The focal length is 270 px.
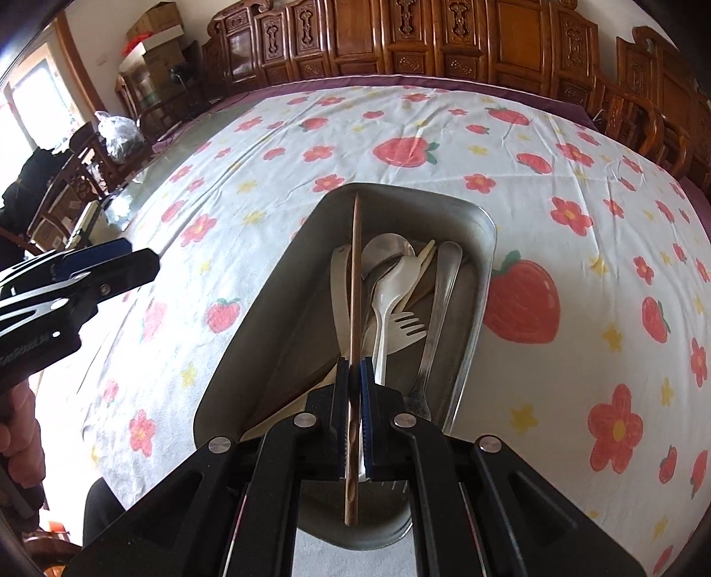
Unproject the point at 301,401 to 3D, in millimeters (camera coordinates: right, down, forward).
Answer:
(-35, 67, 169)

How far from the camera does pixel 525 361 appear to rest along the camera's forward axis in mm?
156

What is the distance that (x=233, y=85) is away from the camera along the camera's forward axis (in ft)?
3.742

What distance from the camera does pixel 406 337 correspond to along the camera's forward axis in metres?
0.160

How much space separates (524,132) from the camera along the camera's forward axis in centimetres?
30.4

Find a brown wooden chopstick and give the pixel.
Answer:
(354, 266)

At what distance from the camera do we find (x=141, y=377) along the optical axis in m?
0.199

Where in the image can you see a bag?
[118, 132]

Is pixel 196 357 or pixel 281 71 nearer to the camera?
pixel 196 357

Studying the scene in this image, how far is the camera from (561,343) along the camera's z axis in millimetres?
155

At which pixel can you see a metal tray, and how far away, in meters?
[284, 266], 0.167 meters

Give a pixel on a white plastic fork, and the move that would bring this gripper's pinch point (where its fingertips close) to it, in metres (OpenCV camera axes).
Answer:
[407,328], offset (0.031, -0.019, 0.035)

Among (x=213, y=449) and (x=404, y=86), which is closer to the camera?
(x=213, y=449)

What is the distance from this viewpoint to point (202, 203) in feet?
1.056

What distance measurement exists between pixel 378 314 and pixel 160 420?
0.205 m

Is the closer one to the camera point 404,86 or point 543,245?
point 543,245

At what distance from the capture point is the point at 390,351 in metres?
0.153

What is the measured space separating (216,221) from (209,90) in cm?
173.5

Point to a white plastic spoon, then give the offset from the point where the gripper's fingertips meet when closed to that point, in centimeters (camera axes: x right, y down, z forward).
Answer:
(391, 284), offset (2.2, -4.6, 4.1)

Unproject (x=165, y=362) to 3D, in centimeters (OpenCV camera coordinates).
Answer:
(-17.4, 5.8, 20.4)

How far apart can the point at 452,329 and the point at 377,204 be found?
0.347 ft

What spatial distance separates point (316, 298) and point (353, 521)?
156 millimetres
